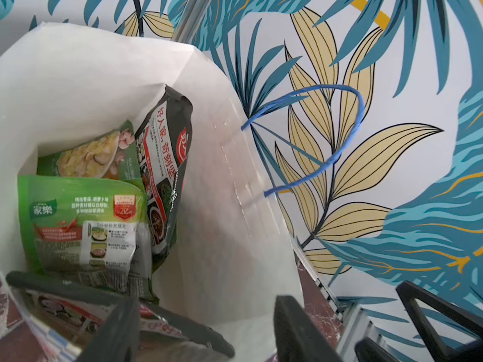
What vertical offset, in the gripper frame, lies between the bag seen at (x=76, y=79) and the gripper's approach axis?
up 0.02 m
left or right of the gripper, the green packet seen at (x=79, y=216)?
left
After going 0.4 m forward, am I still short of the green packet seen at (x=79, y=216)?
no
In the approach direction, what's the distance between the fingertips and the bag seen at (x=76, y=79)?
around 0.24 m
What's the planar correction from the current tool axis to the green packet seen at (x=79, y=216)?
left 0.13 m / down 0.10 m
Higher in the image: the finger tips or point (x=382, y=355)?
the finger tips
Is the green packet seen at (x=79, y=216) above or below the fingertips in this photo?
above
